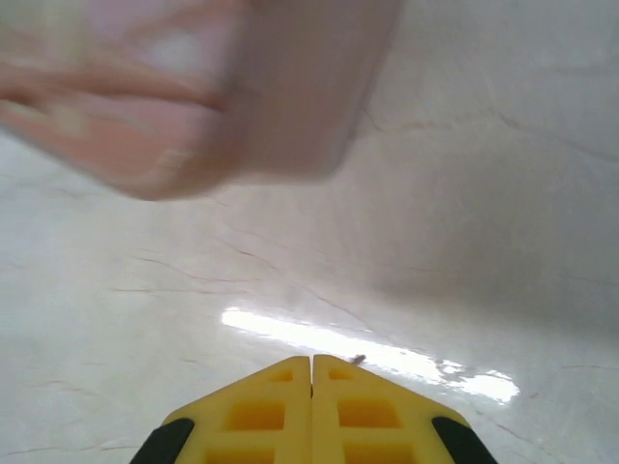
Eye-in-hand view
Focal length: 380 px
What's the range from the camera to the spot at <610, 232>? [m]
0.109 m
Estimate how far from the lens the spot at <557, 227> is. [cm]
11.4 cm
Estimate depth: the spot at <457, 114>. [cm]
12.1 cm
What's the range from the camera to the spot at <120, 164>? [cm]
6.6 cm
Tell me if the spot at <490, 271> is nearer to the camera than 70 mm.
No
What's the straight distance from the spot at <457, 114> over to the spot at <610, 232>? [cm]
5.6 cm
